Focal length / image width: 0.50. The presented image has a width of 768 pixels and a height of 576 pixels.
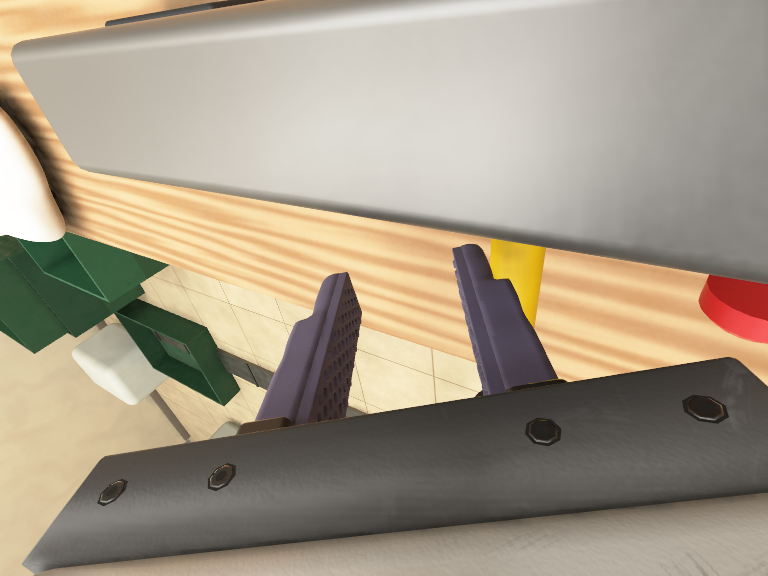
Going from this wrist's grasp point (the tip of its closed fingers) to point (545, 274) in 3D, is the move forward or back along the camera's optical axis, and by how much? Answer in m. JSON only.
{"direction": "forward", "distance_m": 0.149}

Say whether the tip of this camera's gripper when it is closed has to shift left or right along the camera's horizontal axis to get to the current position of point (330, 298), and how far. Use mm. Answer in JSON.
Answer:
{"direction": "left", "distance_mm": 26}

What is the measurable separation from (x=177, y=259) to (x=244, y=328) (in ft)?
6.480

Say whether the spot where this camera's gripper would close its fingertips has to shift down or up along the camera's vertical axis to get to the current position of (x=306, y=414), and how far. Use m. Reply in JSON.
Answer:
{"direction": "down", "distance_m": 0.031}

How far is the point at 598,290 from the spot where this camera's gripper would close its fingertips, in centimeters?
20.0

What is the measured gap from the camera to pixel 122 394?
11.384 feet

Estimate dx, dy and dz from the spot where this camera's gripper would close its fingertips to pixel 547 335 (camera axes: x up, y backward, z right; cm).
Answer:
(-4.3, -18.2, 13.0)

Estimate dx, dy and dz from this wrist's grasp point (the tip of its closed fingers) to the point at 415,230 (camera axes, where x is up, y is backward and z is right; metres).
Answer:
(0.047, -0.188, 0.019)

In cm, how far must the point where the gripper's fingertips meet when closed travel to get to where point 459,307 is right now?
22.5

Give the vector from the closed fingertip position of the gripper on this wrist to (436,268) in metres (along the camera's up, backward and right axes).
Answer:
(0.015, -0.201, 0.039)

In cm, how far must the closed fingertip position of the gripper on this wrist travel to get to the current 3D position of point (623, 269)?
19.4

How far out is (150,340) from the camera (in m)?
3.443

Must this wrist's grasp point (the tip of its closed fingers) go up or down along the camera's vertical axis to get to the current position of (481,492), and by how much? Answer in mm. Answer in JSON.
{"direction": "down", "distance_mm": 29}

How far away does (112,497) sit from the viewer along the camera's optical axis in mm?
66

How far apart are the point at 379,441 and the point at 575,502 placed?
0.091 ft

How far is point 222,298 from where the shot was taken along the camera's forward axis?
2.394 meters

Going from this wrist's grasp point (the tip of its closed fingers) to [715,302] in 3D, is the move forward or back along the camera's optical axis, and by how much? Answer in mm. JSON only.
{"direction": "back", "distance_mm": 42}

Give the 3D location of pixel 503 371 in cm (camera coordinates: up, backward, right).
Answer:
(-1.8, -8.4, 2.5)

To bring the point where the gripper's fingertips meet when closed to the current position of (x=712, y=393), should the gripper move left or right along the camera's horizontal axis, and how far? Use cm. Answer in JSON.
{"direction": "right", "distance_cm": 3.7}

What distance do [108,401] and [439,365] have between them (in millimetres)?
4487
